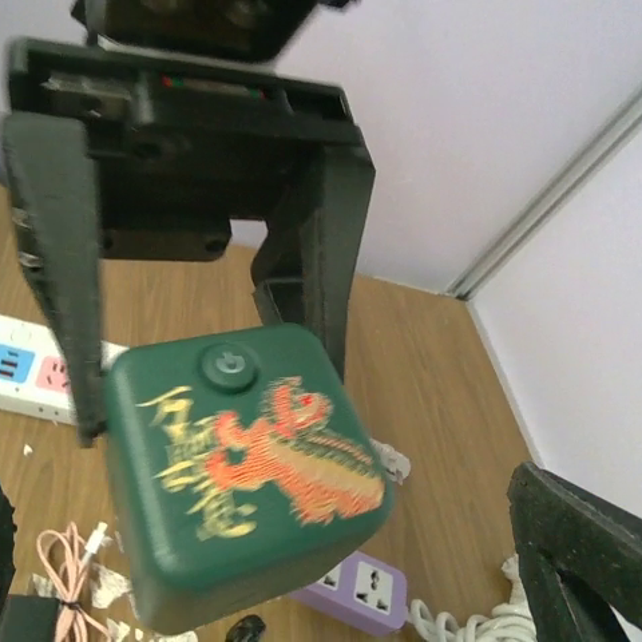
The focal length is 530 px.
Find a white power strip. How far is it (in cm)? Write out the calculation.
Location: (12, 373)
Opposite edges: (12, 411), (31, 324)
Span in pixels = sqrt((31 - 12)^2 + (411 - 324)^2) = 89 px
True span: about 7.9 cm
Depth = focal length * true span / span in pixels = 530 * 7.9 / 89 = 47.0 cm
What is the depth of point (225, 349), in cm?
12.5
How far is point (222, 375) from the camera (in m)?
0.120
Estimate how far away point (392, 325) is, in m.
0.719
